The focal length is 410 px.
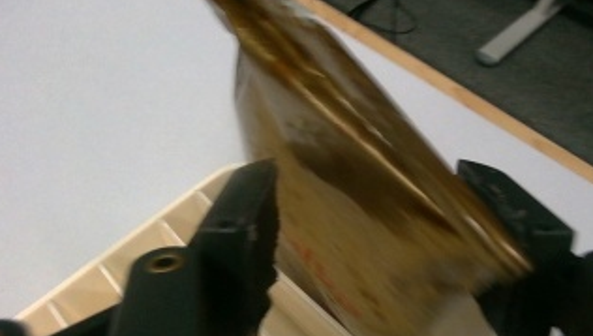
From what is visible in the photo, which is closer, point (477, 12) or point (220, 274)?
point (220, 274)

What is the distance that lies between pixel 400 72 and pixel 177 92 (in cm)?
17.6

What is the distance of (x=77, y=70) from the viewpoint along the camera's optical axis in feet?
1.075

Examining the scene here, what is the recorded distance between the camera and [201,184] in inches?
8.16

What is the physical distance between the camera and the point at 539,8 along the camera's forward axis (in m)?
1.362

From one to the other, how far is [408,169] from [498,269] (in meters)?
0.024

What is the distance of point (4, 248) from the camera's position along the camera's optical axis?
0.243 metres

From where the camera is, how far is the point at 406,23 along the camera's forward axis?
1.395 meters

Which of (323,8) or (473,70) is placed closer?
(323,8)

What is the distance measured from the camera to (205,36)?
35.2 centimetres

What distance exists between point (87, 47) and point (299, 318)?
294 mm

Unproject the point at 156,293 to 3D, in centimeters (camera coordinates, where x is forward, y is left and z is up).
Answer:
(6.2, 2.1, -1.9)

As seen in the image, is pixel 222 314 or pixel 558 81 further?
pixel 558 81

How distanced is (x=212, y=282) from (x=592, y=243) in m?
0.263

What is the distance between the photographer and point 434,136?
291 mm

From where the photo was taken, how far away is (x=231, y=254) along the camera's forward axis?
7.2 centimetres

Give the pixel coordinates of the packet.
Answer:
[349,194]

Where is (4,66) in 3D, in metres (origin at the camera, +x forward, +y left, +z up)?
(0.328, 0.223, 0.078)
